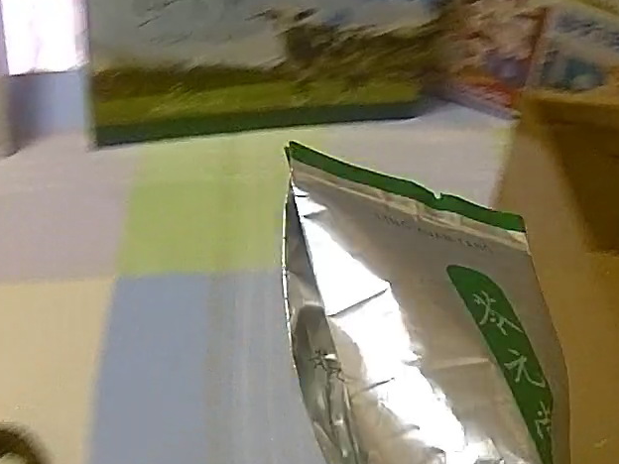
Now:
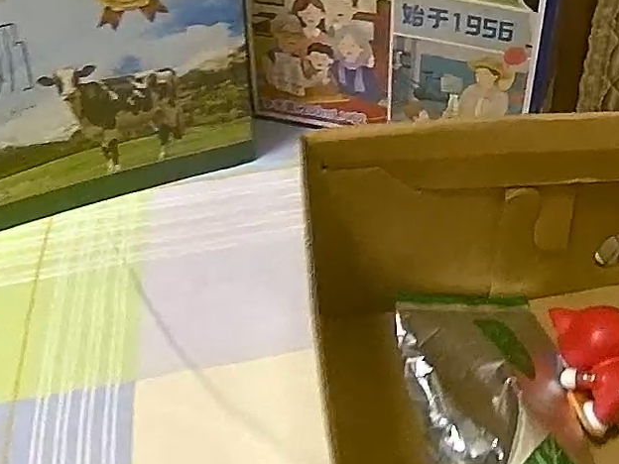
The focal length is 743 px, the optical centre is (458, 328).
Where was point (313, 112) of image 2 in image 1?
[460, 89]
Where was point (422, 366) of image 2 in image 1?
hidden
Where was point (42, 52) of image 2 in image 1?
out of view
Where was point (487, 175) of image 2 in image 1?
out of view
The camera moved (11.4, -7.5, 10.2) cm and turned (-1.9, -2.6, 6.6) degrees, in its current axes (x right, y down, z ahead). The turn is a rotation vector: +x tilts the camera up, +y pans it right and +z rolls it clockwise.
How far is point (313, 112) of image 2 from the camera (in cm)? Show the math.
Match in image 1: (460, 89)
Lens distortion: too large to triangulate
Estimated depth: about 53.6 cm
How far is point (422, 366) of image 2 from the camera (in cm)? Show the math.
Match in image 1: hidden, so can't triangulate
Estimated depth: about 37.7 cm
